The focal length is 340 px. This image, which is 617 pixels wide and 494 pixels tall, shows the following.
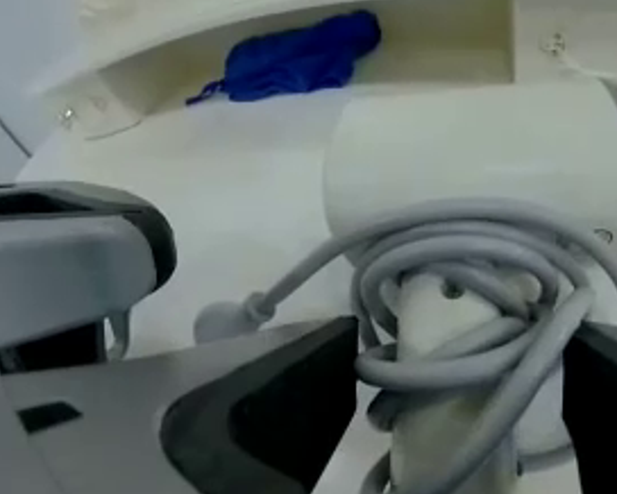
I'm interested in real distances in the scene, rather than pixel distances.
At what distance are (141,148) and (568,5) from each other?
15.03 inches

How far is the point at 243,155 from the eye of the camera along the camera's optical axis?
27.1 centimetres

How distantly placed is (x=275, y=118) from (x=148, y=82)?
0.632ft

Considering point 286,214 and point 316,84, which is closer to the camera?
point 286,214

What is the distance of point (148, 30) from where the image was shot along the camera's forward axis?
0.259 meters

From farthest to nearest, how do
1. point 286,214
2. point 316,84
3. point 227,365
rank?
point 316,84 → point 286,214 → point 227,365

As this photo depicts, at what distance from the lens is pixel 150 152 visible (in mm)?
337

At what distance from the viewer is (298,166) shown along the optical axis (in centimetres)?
23.7

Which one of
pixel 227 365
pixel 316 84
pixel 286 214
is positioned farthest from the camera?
pixel 316 84

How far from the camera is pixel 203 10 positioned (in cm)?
22.5

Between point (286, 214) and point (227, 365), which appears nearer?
point (227, 365)

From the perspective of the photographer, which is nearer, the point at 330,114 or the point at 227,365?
the point at 227,365

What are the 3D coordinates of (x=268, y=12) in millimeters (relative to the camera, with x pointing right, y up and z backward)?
(-36, 144, -196)

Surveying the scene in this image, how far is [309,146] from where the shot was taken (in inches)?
9.57

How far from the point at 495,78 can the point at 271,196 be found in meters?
0.177

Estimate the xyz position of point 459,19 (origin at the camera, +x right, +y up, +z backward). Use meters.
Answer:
(0.110, 0.183, -0.217)

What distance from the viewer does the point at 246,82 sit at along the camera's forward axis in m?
0.308

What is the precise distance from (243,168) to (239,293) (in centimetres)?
9.7

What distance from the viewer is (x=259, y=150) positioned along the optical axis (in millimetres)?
265

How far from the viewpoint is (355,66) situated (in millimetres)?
270

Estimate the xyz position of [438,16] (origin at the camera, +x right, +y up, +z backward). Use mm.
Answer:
(94, 186, -224)

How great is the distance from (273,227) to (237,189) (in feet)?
0.172

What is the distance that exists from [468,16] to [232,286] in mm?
260
